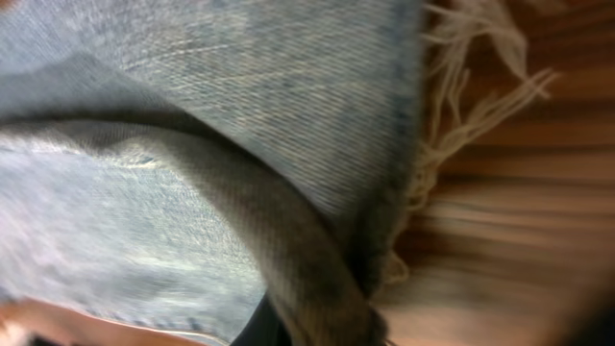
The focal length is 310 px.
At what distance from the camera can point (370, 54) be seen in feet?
0.201

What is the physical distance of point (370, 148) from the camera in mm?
73

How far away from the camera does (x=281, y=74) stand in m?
0.071

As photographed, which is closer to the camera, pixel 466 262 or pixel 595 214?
pixel 595 214

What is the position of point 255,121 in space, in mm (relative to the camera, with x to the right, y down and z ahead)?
(-13, -13, 81)

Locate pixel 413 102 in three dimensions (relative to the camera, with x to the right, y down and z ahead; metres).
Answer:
(0.023, -0.014, 0.065)

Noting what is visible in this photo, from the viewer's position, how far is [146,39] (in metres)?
0.080

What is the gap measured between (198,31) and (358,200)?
57mm

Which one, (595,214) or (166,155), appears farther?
(166,155)

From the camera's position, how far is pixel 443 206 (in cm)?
8.1

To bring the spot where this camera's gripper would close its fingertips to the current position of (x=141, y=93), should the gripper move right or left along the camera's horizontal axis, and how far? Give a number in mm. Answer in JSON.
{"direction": "left", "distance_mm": 48}

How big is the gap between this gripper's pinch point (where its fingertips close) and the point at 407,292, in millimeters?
39

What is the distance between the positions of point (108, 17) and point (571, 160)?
0.376 feet

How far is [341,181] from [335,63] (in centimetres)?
2.9

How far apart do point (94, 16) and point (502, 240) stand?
124 mm

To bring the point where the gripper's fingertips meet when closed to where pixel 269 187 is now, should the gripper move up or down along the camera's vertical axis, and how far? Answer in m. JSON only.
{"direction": "up", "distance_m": 0.030}

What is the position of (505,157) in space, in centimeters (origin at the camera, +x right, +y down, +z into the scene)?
(4.4, -0.3, 6.7)

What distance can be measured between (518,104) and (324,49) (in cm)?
4.0

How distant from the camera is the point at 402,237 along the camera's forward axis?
93mm

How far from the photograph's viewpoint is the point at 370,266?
0.091m

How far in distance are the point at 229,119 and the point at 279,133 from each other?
15 millimetres

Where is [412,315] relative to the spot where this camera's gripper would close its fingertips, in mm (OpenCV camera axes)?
(40, 18, 20)

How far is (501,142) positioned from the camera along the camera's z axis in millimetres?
66

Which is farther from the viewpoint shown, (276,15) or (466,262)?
(466,262)

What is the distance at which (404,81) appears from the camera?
0.063 m
